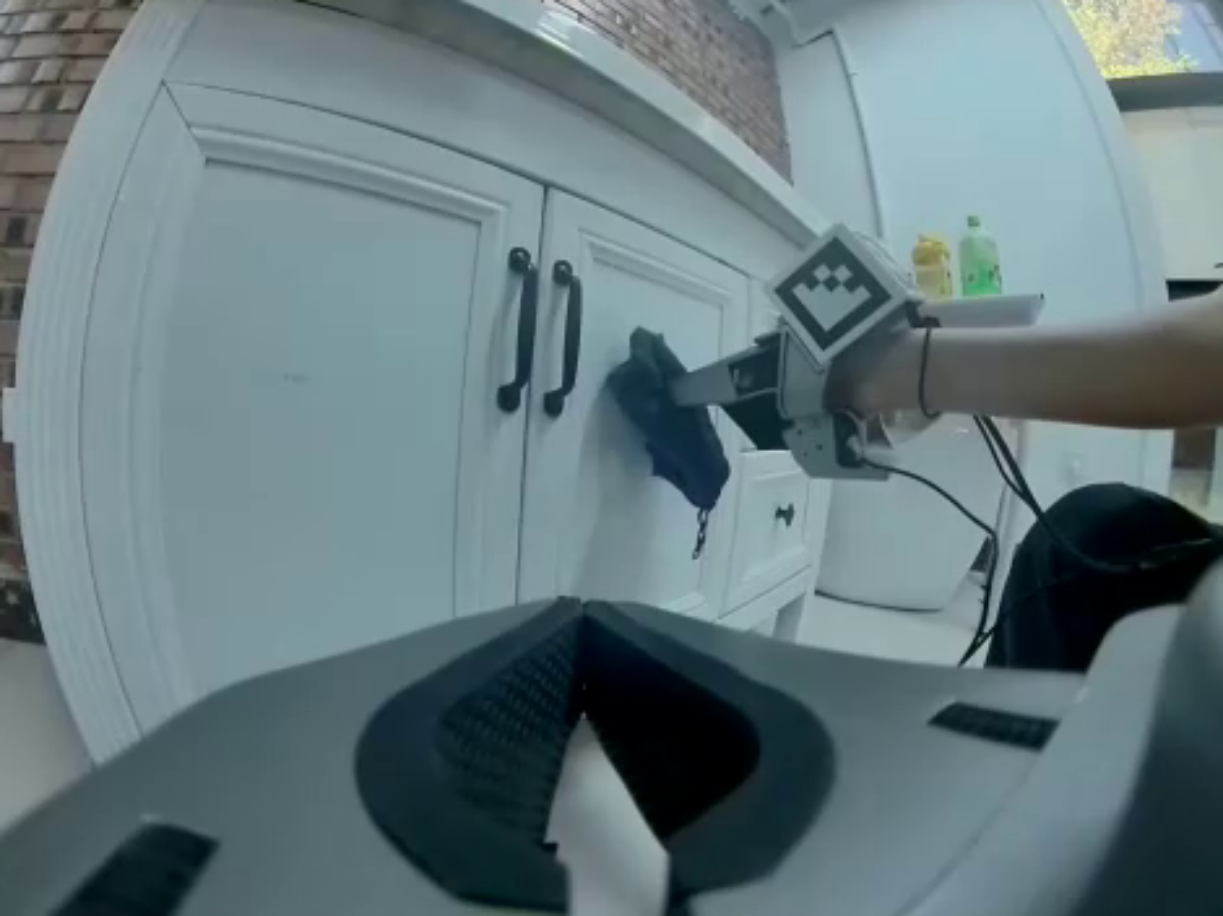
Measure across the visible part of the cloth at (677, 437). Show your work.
True span ≈ 15.9 cm
Endpoints: (630, 350), (715, 505)
Span in the image = √((715 - 630)² + (505 - 350)²) = 177 px
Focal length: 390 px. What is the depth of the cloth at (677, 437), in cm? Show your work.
Distance from the camera = focal length · true span / span in the image = 390 · 15.9 / 177 = 35.0 cm
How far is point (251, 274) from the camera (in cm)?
19.2
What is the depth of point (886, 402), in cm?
21.4
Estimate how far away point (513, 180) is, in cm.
29.0
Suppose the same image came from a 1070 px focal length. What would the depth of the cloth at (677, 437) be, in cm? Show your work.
Distance from the camera = focal length · true span / span in the image = 1070 · 15.9 / 177 = 96.1 cm
